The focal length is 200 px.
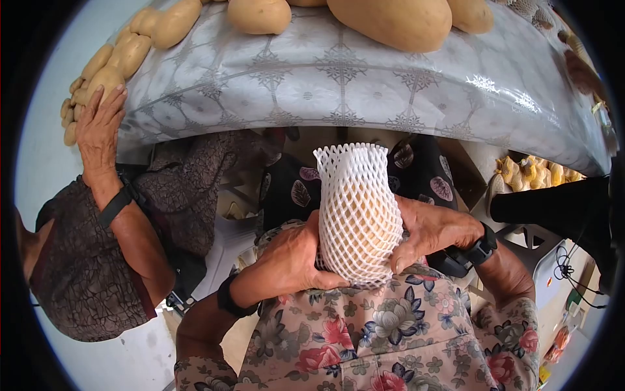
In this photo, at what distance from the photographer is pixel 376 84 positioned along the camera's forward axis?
0.194m

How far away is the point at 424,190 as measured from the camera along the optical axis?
359mm

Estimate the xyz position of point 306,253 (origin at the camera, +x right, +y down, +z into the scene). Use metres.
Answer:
(-0.014, 0.056, 0.211)

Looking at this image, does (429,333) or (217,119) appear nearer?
(429,333)

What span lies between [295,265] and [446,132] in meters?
0.264

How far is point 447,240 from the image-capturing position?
0.188 m

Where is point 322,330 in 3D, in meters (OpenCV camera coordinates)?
(0.003, 0.126, 0.166)

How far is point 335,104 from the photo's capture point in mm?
226

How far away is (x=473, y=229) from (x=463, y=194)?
0.732 meters

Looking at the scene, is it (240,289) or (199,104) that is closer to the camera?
(240,289)

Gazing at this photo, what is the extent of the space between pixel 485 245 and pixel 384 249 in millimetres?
141

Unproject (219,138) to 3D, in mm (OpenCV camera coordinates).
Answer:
(-272, -169, 474)

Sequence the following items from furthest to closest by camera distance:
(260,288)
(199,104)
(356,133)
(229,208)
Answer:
(229,208)
(356,133)
(199,104)
(260,288)

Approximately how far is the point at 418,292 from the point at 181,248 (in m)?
0.454

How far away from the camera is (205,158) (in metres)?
0.444

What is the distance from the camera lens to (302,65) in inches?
7.28

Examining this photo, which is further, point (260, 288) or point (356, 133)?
point (356, 133)

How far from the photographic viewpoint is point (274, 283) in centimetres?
19.5

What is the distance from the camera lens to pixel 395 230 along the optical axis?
0.616 feet

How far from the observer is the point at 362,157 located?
171 mm

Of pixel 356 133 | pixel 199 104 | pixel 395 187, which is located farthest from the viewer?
pixel 356 133

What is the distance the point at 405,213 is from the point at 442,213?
0.149ft

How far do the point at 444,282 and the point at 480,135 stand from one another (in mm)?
211
